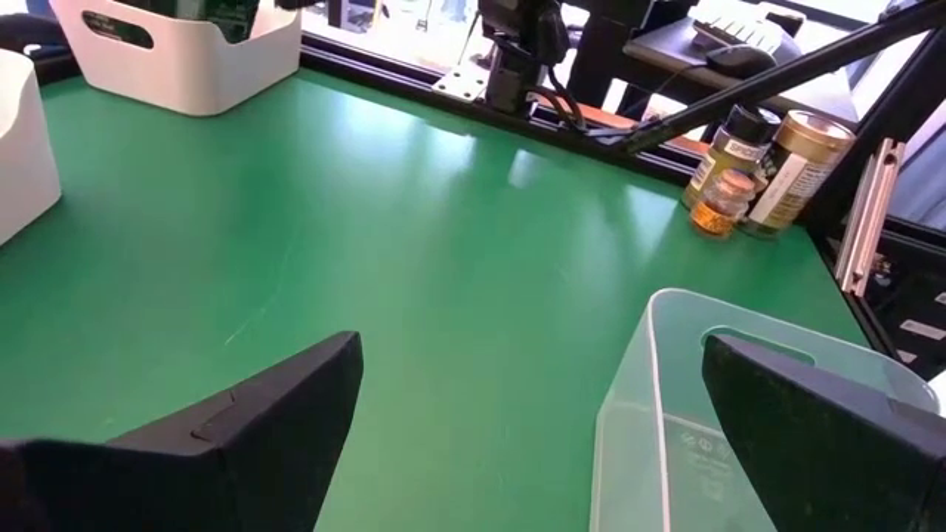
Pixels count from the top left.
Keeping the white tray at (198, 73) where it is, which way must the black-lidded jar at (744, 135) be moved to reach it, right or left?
Left.

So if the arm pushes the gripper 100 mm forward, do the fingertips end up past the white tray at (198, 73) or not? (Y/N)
N.

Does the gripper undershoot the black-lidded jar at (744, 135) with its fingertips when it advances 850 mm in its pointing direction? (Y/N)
N.

